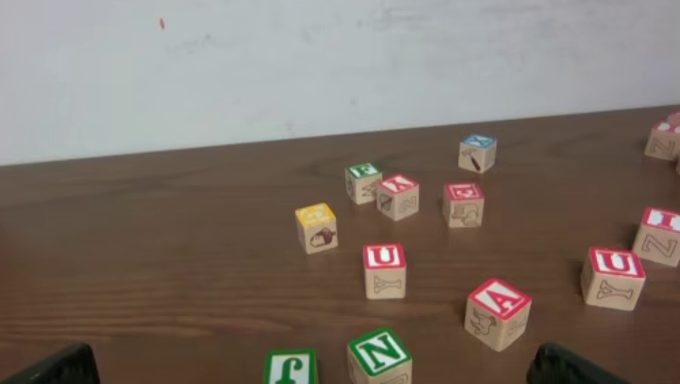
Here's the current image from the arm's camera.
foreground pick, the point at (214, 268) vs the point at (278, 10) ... the point at (214, 268)
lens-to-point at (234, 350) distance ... 304 millimeters
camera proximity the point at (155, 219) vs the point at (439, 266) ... the point at (439, 266)
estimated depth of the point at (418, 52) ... 576 millimeters
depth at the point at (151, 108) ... 592 millimeters
